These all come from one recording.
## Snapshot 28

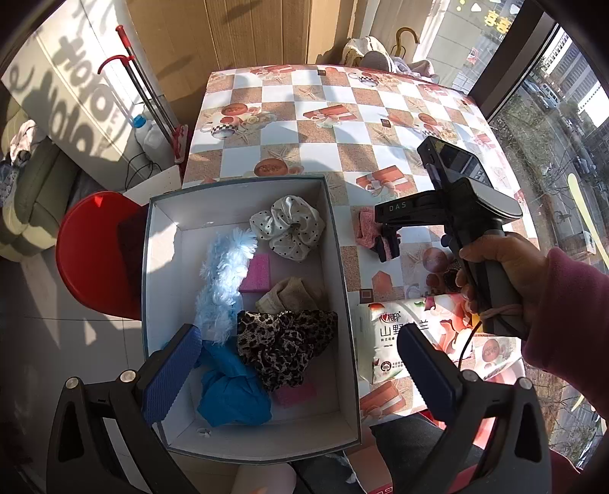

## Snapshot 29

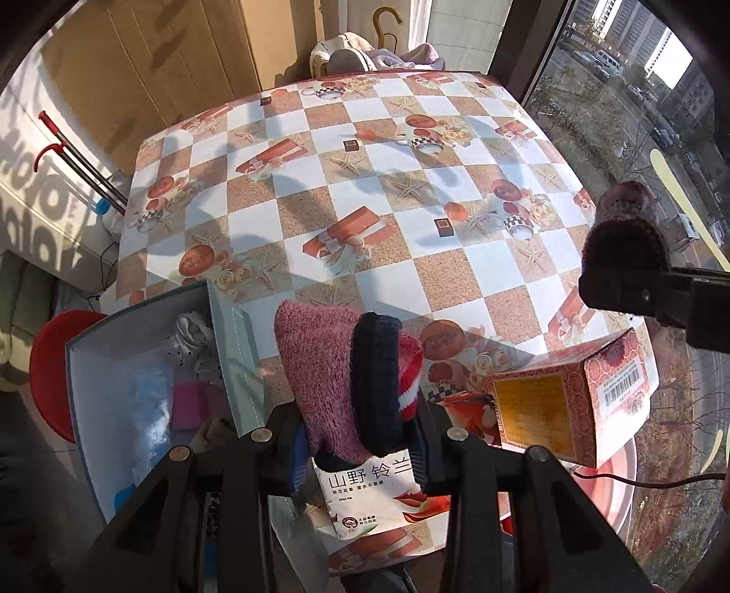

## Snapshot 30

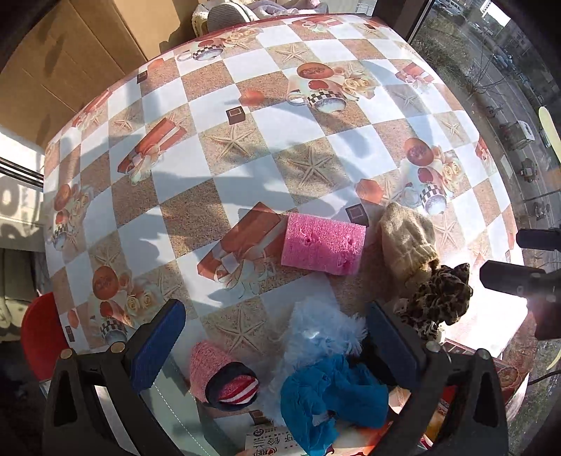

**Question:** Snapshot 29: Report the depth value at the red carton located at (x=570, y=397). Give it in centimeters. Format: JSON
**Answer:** {"result_cm": 13.7}

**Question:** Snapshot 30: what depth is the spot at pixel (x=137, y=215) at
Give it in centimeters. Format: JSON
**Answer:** {"result_cm": 20.7}

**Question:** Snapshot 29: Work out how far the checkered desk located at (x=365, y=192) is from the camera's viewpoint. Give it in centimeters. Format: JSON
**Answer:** {"result_cm": 32.6}

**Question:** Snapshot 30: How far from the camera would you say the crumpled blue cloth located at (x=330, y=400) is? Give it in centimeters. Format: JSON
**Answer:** {"result_cm": 13.8}

